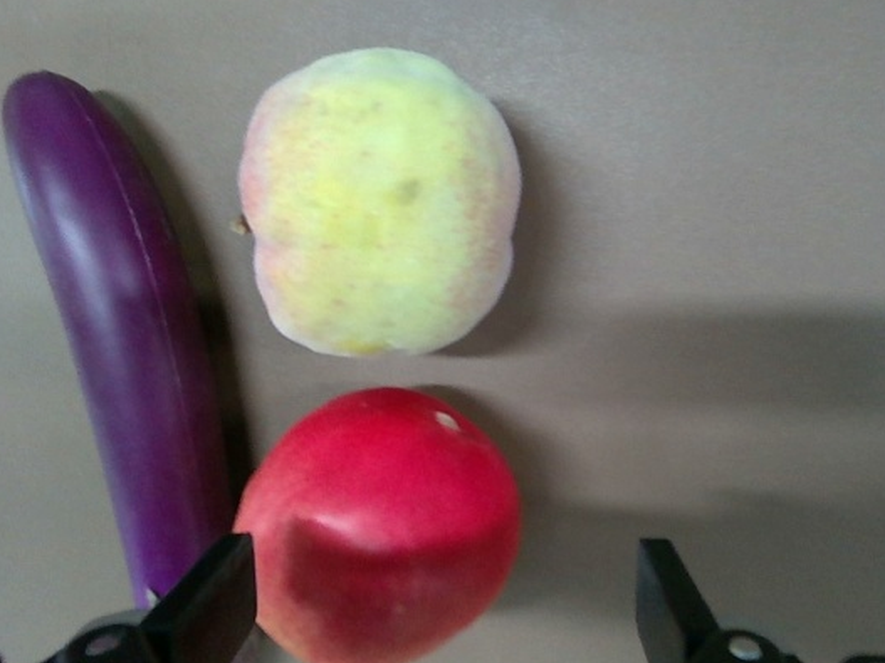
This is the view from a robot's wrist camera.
How far am I from the deep red fruit seen at [380, 511], measured at the fingertips? No need to be exact. Answer: 1 inch
For a straight-on approach to the yellowish-green fruit seen at [380, 170], what lateral and vertical repositioning does the gripper need first? No need to be exact. Answer: left 1 inch / up 4 inches
